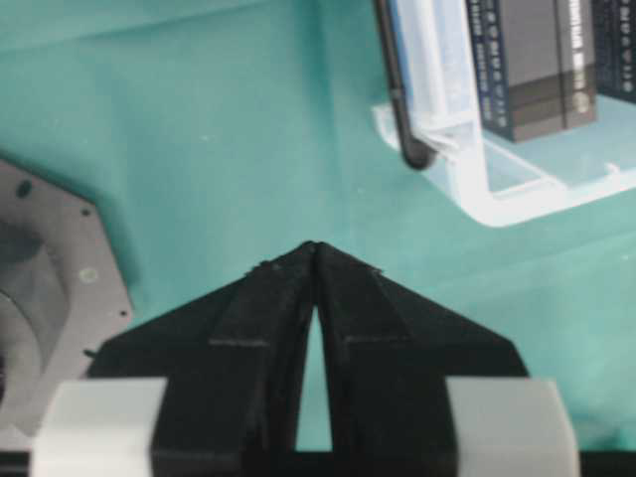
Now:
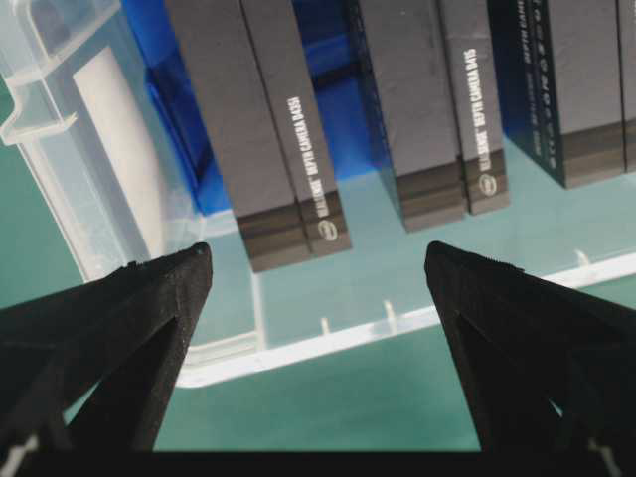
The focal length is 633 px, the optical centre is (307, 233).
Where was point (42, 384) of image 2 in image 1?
on the gripper
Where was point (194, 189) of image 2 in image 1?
hidden
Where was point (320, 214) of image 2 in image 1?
[577, 86]
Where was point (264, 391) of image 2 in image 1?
hidden
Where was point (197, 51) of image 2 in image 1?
out of view
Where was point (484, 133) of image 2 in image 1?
out of view
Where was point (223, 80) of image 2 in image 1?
out of view
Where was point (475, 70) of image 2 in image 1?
out of view
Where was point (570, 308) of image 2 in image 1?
on the gripper
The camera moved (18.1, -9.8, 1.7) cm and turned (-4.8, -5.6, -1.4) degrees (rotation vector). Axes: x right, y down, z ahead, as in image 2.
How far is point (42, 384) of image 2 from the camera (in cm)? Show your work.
Same point in image 1: it moves with the camera, so can't triangulate
Depth by eye ~ 9.1 cm
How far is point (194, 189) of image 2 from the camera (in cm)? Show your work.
Same point in image 1: hidden, so can't triangulate
Depth by eye ~ 38.3 cm
